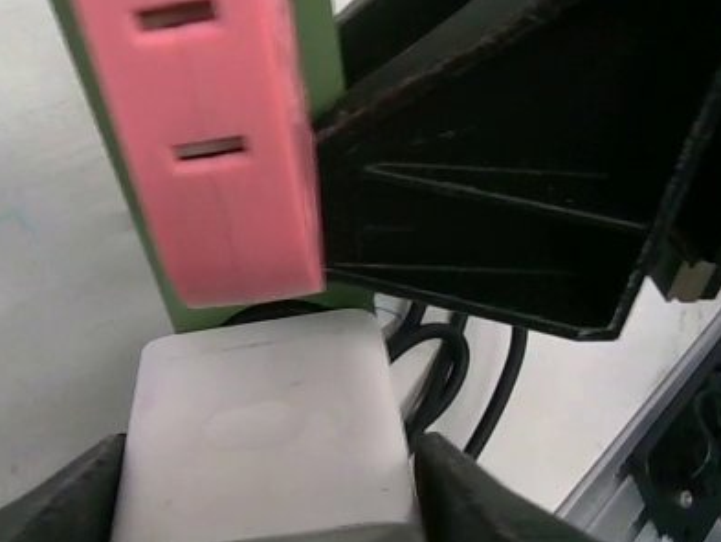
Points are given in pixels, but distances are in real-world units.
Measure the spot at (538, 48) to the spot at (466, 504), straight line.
Around 70 mm.
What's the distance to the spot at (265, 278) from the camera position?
Around 82 mm.
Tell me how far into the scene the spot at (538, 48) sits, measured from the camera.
Around 114 mm.
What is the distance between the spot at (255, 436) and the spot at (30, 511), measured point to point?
Around 40 mm.
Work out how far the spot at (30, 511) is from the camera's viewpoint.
Around 95 mm.
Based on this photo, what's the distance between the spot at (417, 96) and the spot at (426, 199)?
Around 20 mm.
